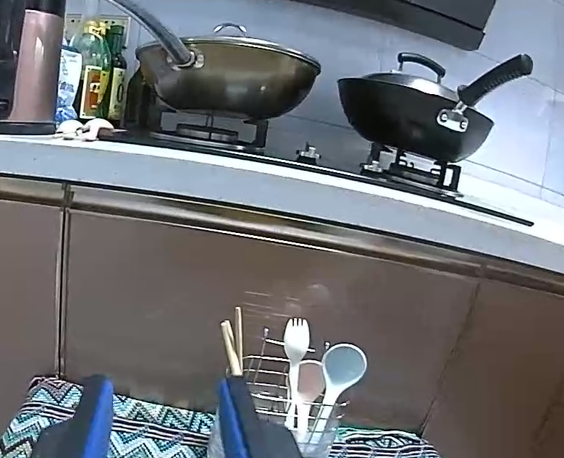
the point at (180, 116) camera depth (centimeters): 80
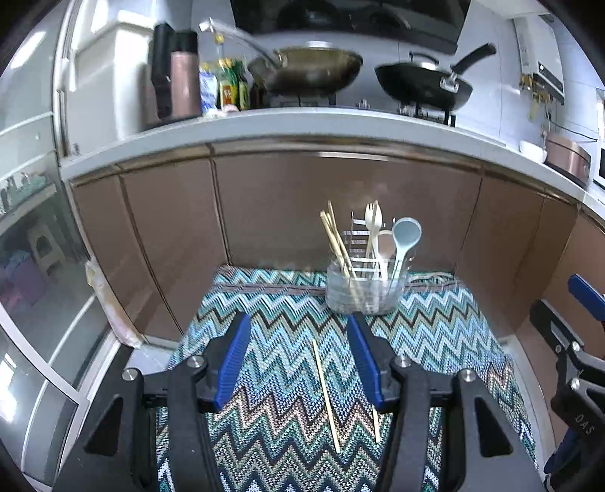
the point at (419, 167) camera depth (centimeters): 39
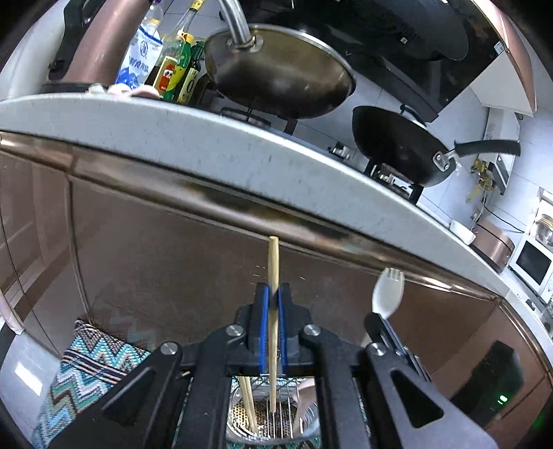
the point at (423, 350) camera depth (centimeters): 39
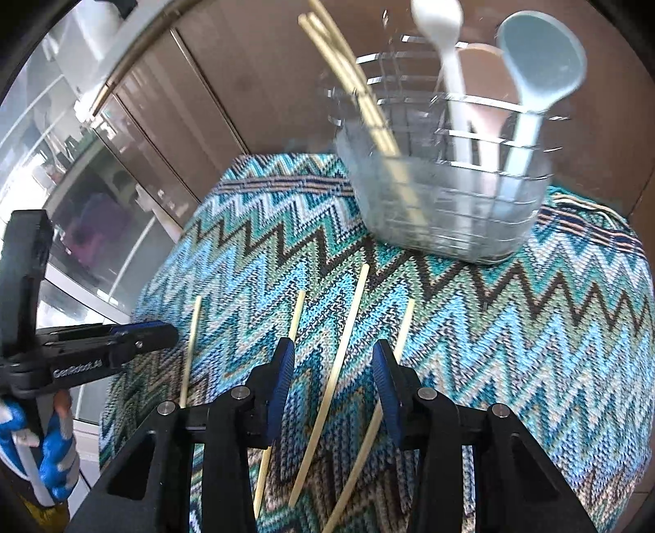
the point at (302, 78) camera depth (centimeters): 21
